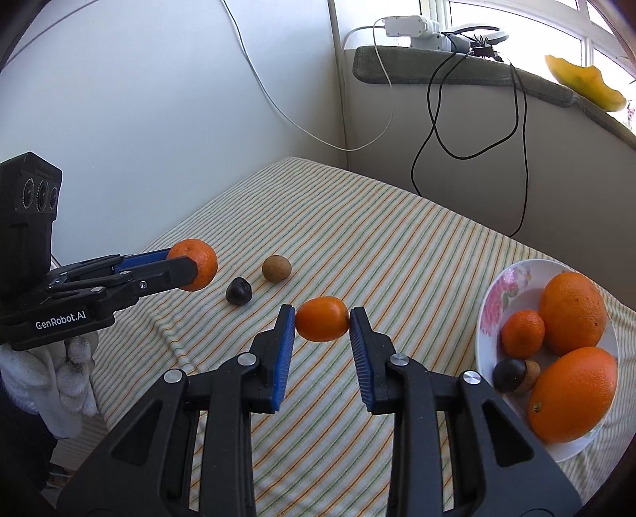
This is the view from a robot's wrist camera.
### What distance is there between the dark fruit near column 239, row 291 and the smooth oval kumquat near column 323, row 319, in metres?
0.124 meters

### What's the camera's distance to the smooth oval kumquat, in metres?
0.103 meters

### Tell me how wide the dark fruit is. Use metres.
0.026 meters

